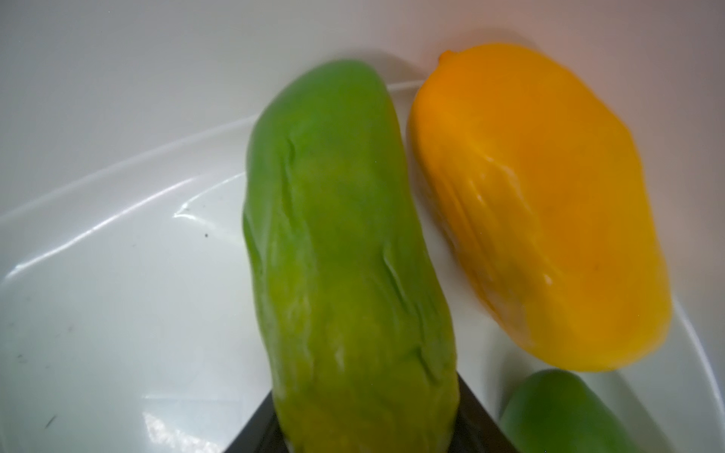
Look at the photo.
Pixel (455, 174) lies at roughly 7 cm from the camera.
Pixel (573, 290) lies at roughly 7 cm from the camera.
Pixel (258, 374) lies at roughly 10 cm from the camera.
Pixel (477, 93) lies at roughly 7 cm from the camera.
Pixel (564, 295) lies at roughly 7 cm from the camera.
